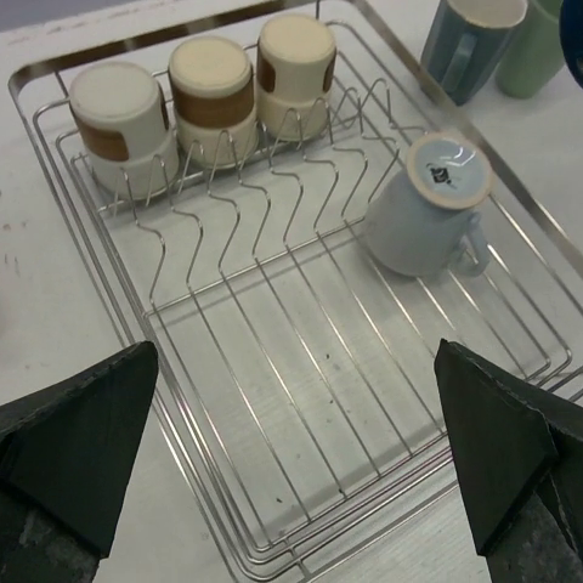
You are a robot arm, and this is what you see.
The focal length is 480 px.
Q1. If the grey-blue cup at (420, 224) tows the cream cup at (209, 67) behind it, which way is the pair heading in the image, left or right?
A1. Right.

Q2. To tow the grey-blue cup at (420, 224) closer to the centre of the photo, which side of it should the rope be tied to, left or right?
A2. Left.

